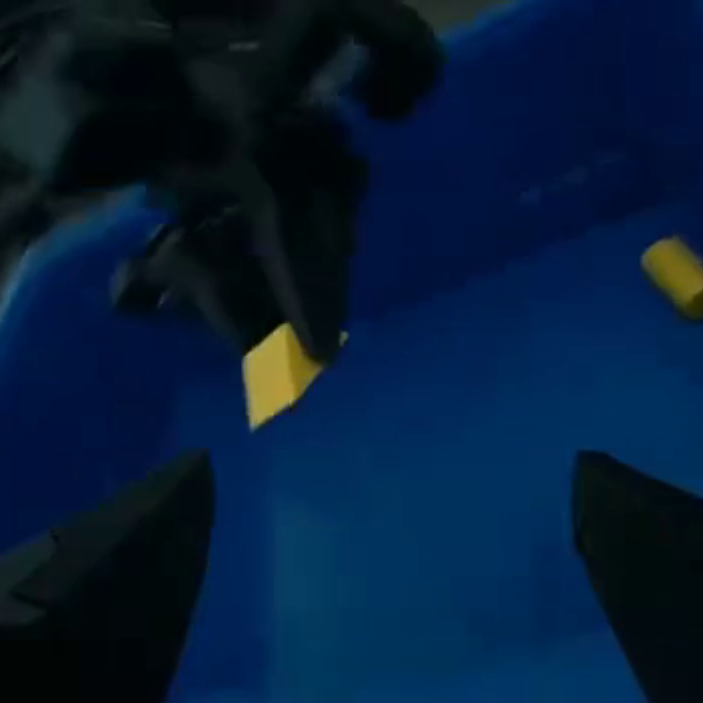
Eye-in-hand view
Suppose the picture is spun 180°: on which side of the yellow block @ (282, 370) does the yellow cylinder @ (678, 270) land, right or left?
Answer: left
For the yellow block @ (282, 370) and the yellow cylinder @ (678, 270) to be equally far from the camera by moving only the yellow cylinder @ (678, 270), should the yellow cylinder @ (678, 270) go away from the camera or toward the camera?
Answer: toward the camera
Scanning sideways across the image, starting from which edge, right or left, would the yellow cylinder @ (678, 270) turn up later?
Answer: left
